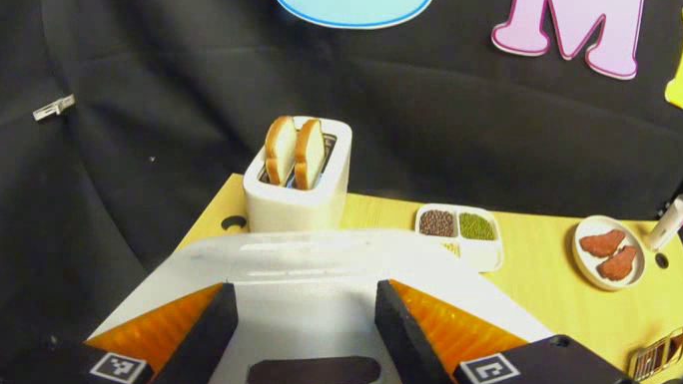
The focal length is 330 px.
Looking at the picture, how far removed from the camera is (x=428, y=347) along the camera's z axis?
10.4 cm

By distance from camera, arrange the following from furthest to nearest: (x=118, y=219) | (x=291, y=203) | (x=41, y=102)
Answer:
(x=118, y=219) > (x=41, y=102) > (x=291, y=203)

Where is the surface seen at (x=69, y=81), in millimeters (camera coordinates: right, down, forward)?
(-610, -265, 482)

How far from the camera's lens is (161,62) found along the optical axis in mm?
525

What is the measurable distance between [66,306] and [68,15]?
0.84m

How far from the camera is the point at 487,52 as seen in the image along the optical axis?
458mm

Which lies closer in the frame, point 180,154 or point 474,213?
point 474,213

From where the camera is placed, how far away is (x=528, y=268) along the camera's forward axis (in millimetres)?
482

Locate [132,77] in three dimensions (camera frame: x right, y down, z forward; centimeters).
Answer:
(-44.7, -27.1, 53.6)

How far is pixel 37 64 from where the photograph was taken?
1.279ft

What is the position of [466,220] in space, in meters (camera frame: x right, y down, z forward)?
(0.232, 0.065, 0.558)

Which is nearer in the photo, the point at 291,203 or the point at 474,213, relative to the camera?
the point at 291,203

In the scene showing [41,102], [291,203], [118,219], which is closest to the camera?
[291,203]

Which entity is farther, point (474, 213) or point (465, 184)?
point (465, 184)

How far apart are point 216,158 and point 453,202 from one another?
1.823 ft

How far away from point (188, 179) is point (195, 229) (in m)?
0.26

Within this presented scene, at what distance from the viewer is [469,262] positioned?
0.48 metres

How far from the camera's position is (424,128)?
57.7 centimetres

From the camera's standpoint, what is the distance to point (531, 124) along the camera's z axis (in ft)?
1.74

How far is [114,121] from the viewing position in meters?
0.59

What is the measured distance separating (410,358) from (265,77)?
56.8 centimetres

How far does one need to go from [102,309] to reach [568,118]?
1.30 metres

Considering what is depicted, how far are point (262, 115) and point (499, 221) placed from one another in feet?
1.75
